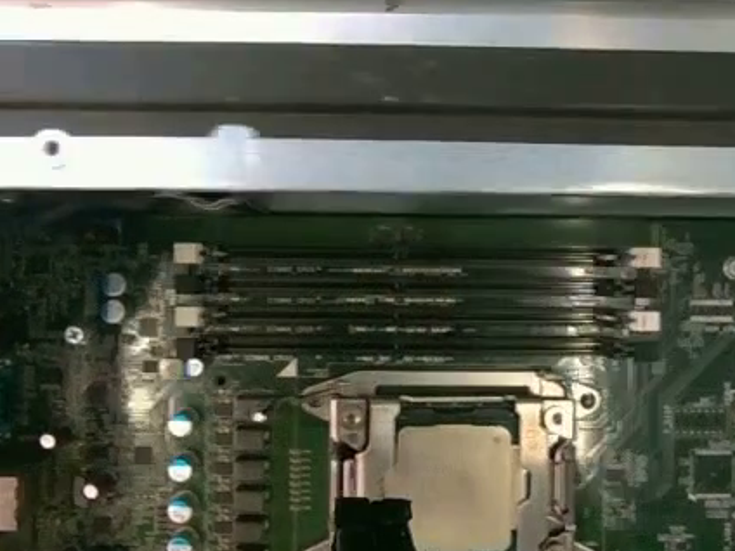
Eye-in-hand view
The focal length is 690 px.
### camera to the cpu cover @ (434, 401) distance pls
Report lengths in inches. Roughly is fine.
approximately 9 in

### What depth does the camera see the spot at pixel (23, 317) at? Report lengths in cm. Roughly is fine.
approximately 23 cm

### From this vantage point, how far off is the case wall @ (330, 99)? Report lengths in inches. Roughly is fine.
approximately 3 in

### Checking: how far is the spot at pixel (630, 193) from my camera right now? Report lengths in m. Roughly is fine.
approximately 0.09 m

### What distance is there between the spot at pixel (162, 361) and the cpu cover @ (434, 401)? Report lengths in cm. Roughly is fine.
approximately 9 cm

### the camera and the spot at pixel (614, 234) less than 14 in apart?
yes

